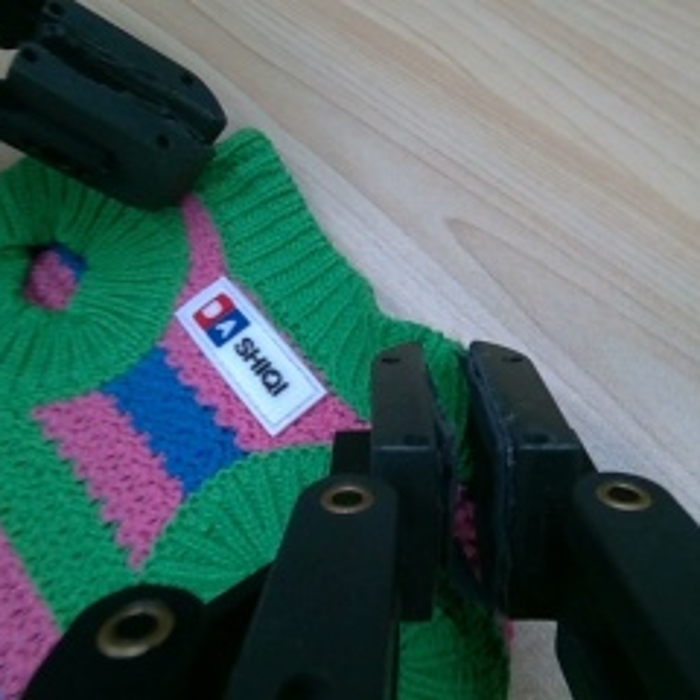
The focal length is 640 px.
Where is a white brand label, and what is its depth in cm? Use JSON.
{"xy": [266, 374], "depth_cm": 13.1}
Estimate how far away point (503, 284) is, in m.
0.148
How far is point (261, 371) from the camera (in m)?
0.132
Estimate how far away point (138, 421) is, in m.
0.131
